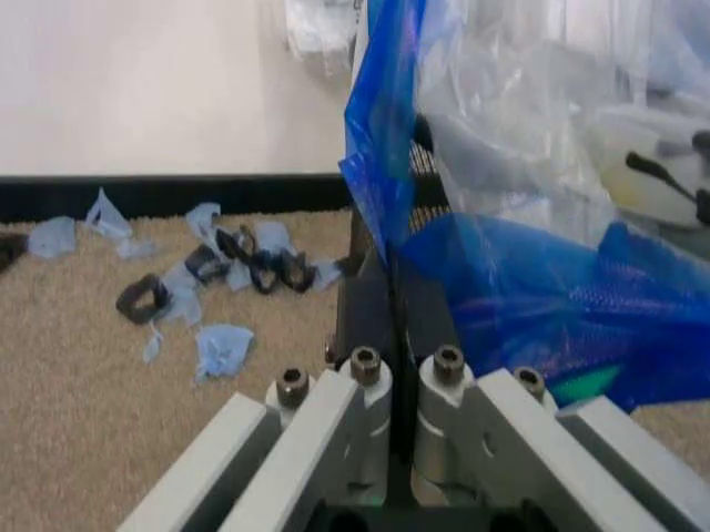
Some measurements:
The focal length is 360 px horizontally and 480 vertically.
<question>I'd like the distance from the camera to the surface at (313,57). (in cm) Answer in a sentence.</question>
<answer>In camera coordinates, the surface at (313,57) has a depth of 48.2cm.</answer>
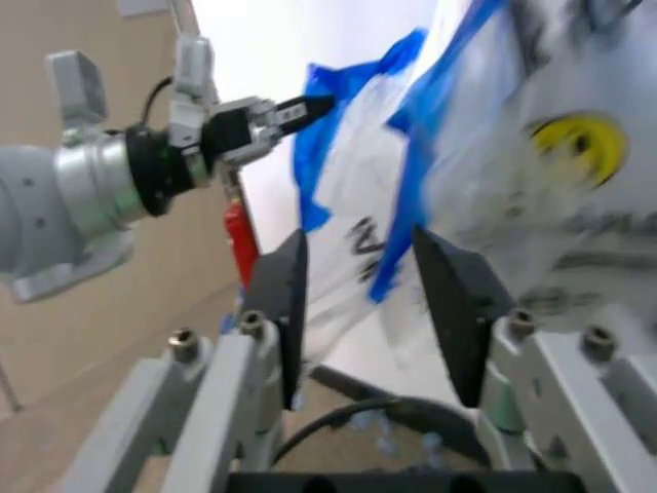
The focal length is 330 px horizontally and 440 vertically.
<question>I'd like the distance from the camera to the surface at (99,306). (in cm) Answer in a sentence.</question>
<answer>In camera coordinates, the surface at (99,306) has a depth of 192.4cm.</answer>
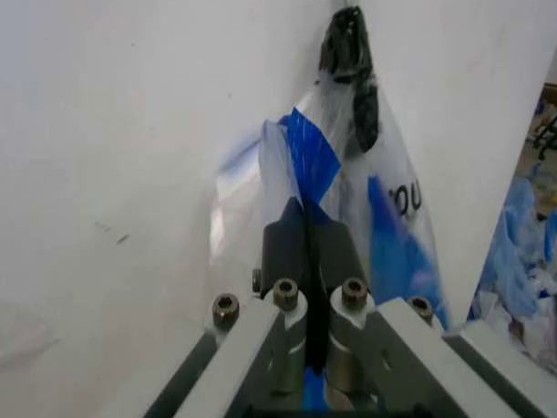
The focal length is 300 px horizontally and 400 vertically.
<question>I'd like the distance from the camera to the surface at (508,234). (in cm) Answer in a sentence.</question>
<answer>In camera coordinates, the surface at (508,234) has a depth of 92.8cm.</answer>
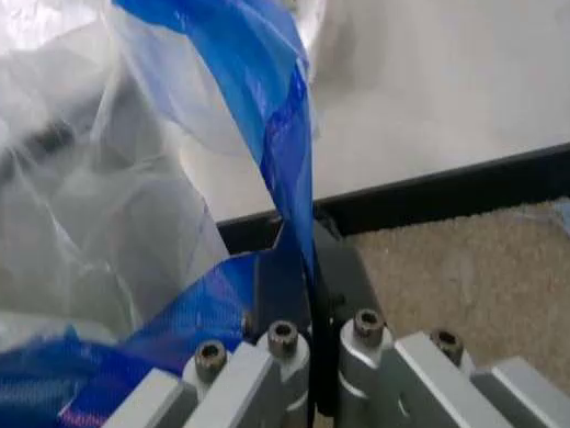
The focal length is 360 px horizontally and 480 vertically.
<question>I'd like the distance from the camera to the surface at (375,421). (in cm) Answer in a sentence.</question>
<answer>In camera coordinates, the surface at (375,421) has a depth of 8.8cm.</answer>
